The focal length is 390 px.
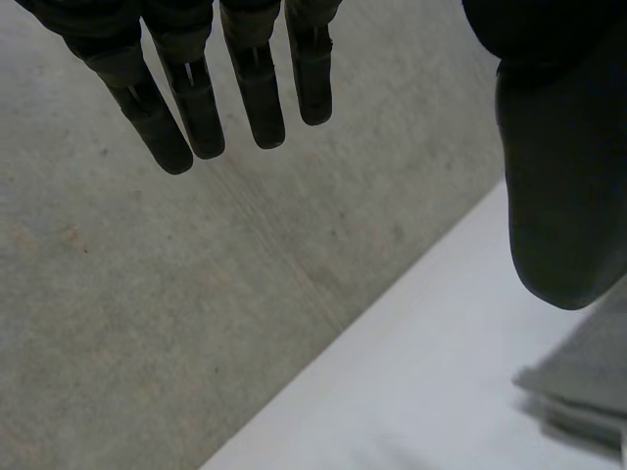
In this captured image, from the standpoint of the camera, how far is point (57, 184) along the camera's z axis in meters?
0.511

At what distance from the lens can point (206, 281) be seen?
1.894ft

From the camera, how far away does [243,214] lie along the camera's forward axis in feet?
1.926

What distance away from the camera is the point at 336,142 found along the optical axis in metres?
0.624

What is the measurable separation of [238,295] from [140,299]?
140 millimetres

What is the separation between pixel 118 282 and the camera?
543mm

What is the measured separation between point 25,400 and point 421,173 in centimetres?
69.2

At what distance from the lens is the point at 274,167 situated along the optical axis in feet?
1.958

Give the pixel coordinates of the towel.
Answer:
(583,376)

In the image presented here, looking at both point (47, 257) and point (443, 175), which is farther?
point (443, 175)

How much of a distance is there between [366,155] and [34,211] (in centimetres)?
48.9

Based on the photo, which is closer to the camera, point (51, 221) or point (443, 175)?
point (51, 221)

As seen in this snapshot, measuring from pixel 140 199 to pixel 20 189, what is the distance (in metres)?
0.146

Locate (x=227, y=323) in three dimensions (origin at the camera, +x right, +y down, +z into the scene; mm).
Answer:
(-133, 131, 590)

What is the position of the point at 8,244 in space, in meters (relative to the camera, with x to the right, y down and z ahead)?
(-0.401, 0.008, 0.499)

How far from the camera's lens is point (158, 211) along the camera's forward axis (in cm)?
55.1

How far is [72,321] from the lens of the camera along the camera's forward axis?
1.745ft
